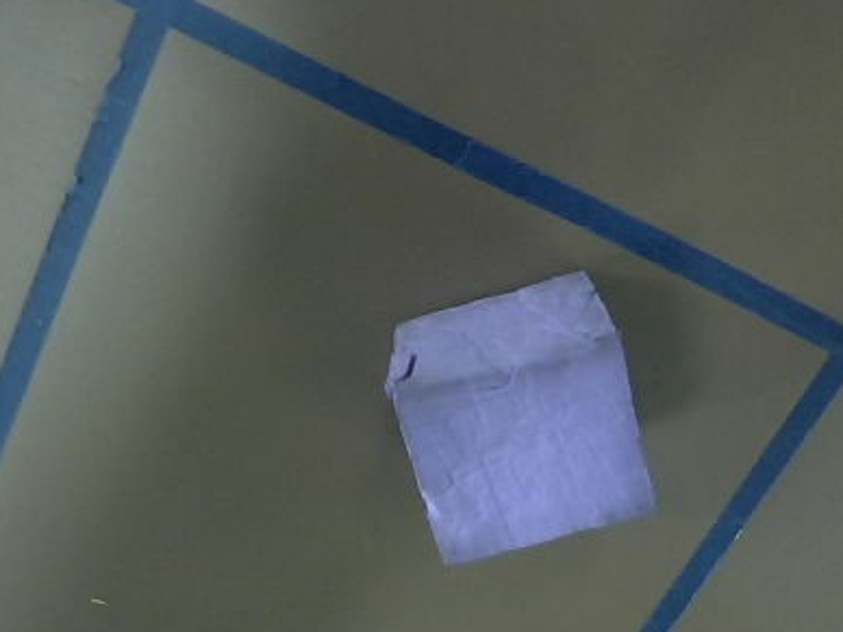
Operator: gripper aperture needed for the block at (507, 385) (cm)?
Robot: 6.1cm
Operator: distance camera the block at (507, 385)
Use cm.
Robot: 26.5cm
